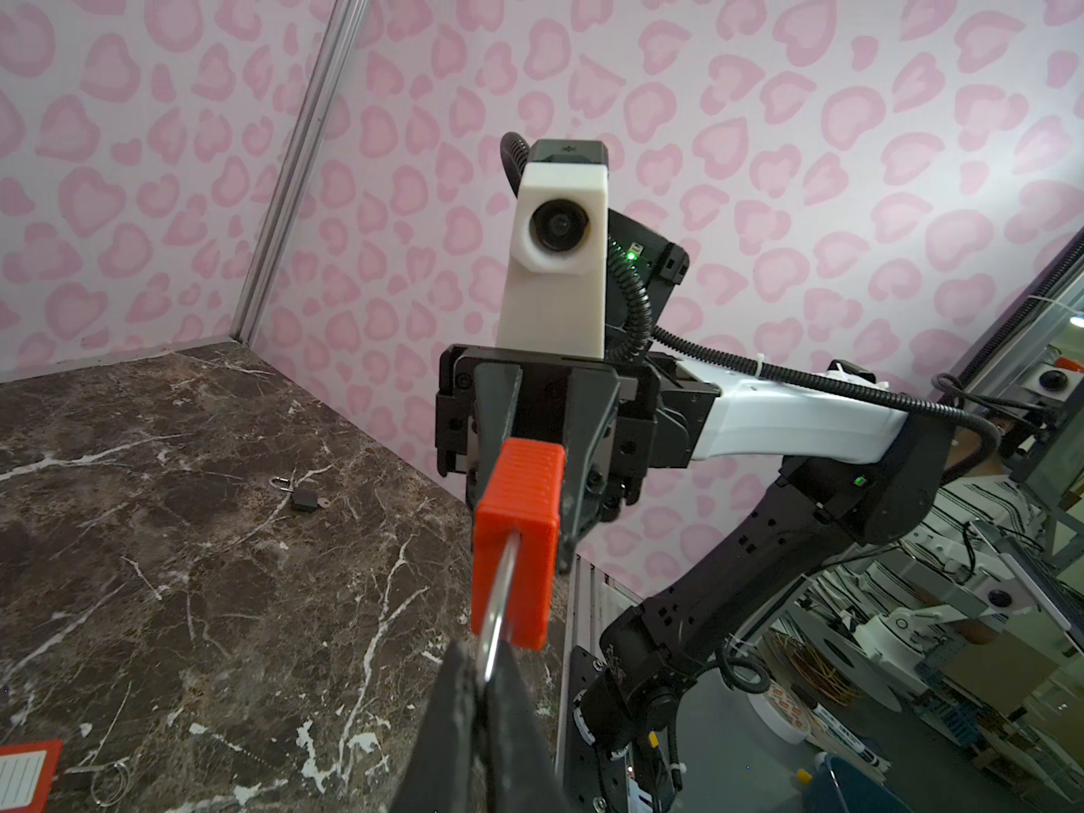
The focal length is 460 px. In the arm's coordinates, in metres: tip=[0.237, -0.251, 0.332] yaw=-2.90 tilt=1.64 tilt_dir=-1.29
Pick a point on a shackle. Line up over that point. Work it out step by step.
Shackle: pixel (494, 614)
Going straight down, the gripper lands at: (470, 669)
Offset right in the picture ≈ -0.001 m
Offset up in the picture ≈ 0.004 m
Picture right, in the arm's axes = (cos(yaw), sin(yaw)) = (cos(-2.90), sin(-2.90)) = (-0.971, -0.239)
Picture up, in the arm's axes = (-sin(yaw), cos(yaw)) = (0.239, -0.971)
Move = offset right × picture right + offset up × picture up = -0.001 × (-0.971, -0.239) + 0.004 × (0.239, -0.971) = (0.002, -0.004) m
New position = tip + move = (0.237, -0.251) + (0.002, -0.004) = (0.239, -0.255) m
Length of the move = √(0.002² + (-0.004)²) = 0.004 m
Lined up before moving (within 0.02 m)? 0.004 < 0.02, so yes
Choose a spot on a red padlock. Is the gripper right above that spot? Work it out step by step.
Red padlock: pixel (513, 534)
Going straight down, the gripper lands at: (470, 669)
Offset right in the picture ≈ 0.003 m
Offset up in the picture ≈ 0.026 m
Picture right, in the arm's axes = (cos(yaw), sin(yaw)) = (cos(-2.90), sin(-2.90)) = (-0.971, -0.239)
Picture up, in the arm's axes = (-sin(yaw), cos(yaw)) = (0.239, -0.971)
Move = offset right × picture right + offset up × picture up = 0.003 × (-0.971, -0.239) + 0.026 × (0.239, -0.971) = (0.003, -0.026) m
New position = tip + move = (0.237, -0.251) + (0.003, -0.026) = (0.240, -0.277) m
Length of the move = √(0.003² + (-0.026)²) = 0.026 m
Lined up (within 0.02 m)? 0.026 ≥ 0.02, so no
